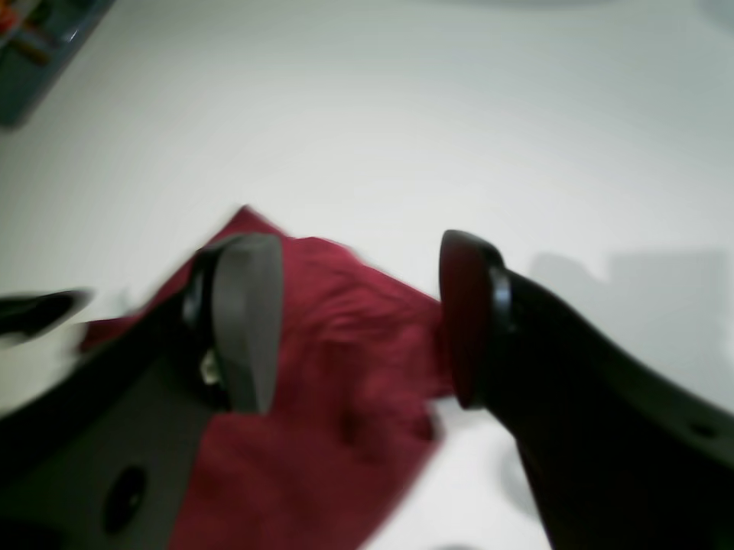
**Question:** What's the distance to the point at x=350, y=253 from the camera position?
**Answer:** Maybe 283 mm.

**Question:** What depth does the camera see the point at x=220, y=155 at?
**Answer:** Around 351 mm.

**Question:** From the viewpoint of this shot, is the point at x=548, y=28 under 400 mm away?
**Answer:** Yes

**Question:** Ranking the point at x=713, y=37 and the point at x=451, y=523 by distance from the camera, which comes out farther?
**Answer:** The point at x=713, y=37 sits farther back.

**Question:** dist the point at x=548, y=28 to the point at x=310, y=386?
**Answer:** Somewhere around 291 mm.

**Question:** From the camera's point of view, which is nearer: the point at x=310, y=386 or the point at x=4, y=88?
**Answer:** It looks like the point at x=310, y=386 is nearer.

